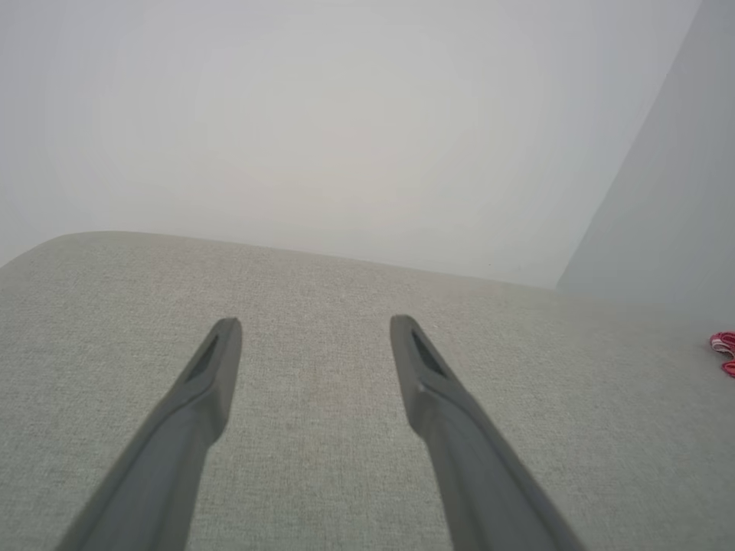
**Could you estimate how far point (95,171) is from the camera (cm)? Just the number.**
58.9

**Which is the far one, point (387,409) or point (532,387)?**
point (532,387)

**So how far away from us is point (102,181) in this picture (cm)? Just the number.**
59.9

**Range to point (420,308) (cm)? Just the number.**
41.1

